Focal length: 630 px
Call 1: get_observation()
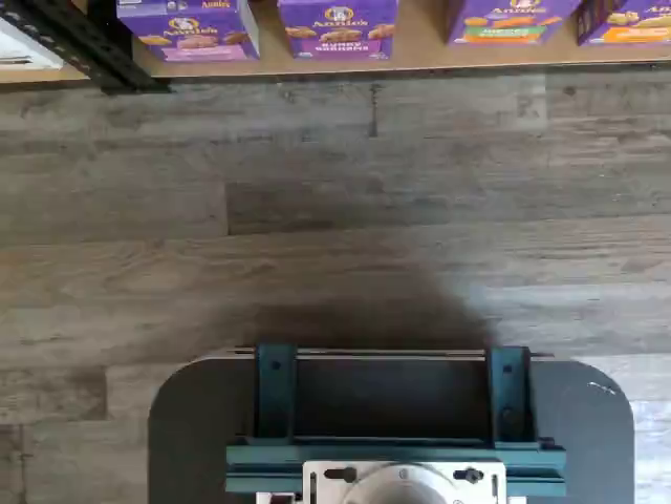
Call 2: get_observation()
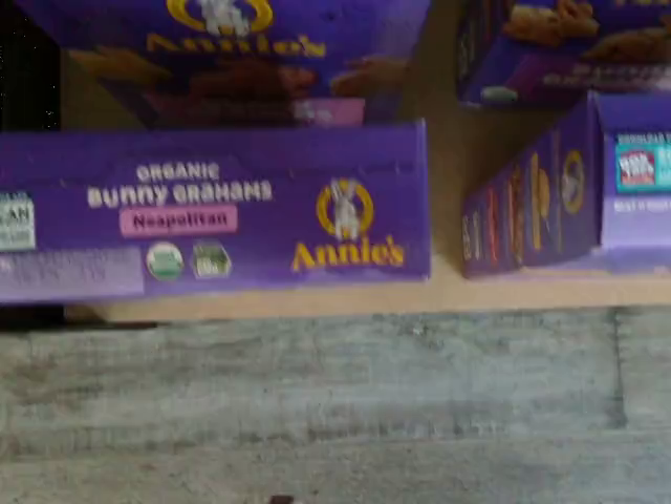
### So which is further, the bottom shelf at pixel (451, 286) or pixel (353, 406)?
pixel (353, 406)

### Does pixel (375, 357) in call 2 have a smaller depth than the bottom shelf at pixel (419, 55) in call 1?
yes

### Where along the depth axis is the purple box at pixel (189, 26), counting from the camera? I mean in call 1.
0.764 m

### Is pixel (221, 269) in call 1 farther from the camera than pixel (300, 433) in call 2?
yes

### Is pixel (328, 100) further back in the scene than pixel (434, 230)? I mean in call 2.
no

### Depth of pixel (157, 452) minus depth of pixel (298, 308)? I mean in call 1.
-0.322 m

